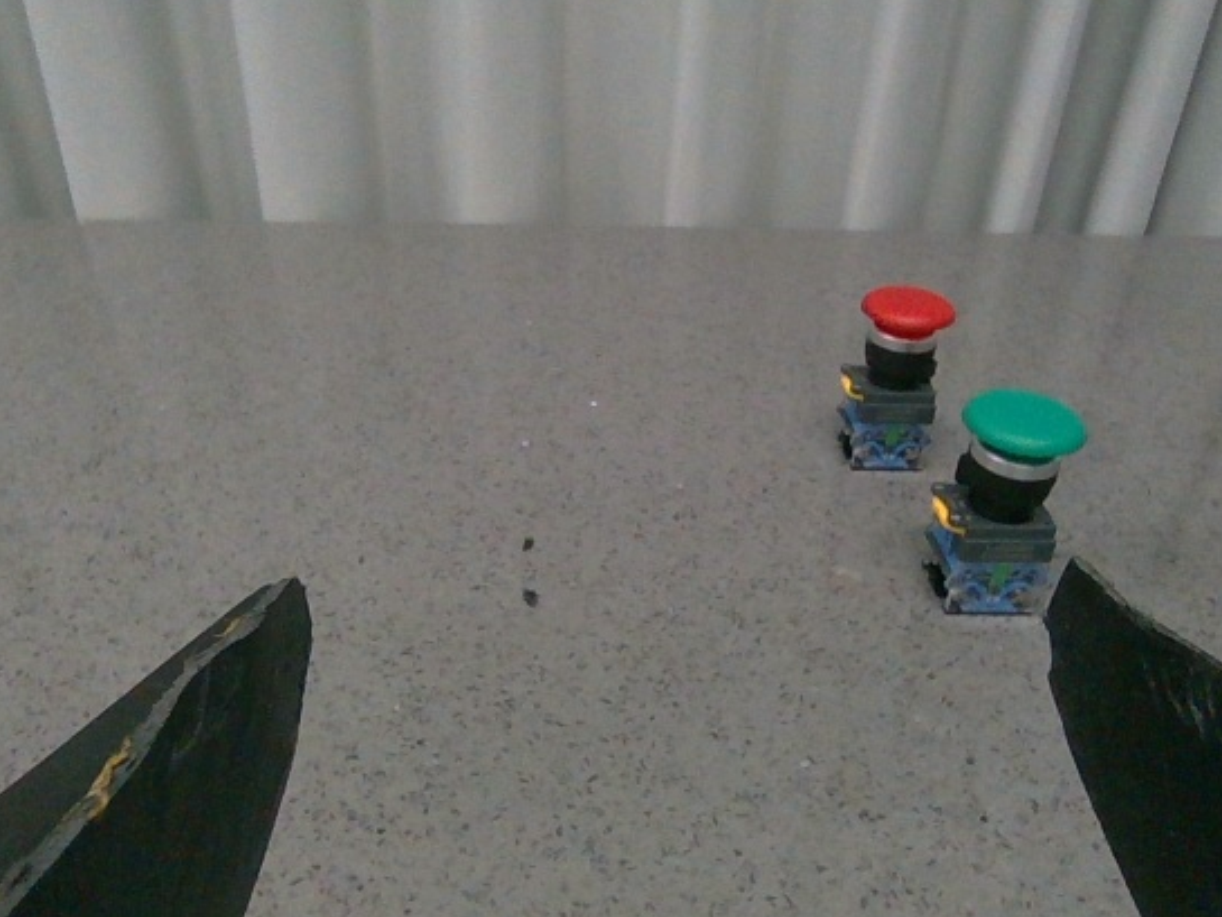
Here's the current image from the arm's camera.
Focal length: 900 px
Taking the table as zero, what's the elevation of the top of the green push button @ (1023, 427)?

It reaches 7 cm.

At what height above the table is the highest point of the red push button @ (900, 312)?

It reaches 8 cm.

